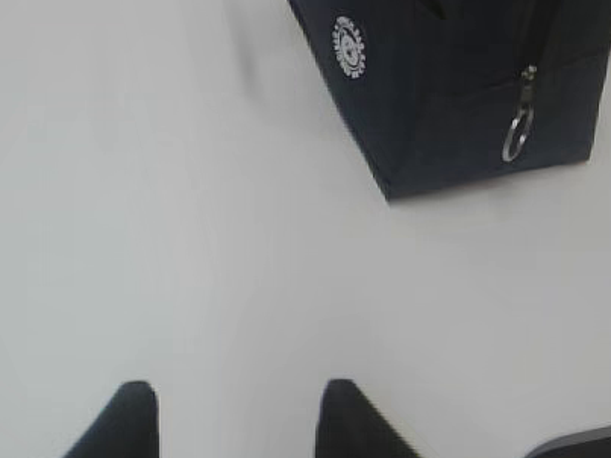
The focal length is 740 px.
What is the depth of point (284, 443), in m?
0.356
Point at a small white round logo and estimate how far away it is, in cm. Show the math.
Location: (347, 38)
Edges: (346, 16), (352, 78)
Size in pixels = sqrt((352 - 346)**2 + (78 - 16)**2) = 62 px
True size ~ 3.5 cm
Depth = focal length * true size / size in pixels = 740 * 3.5 / 62 = 41.8 cm
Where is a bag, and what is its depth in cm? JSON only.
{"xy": [458, 18], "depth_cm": 32.9}
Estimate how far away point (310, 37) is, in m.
0.485
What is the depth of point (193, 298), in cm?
40.9
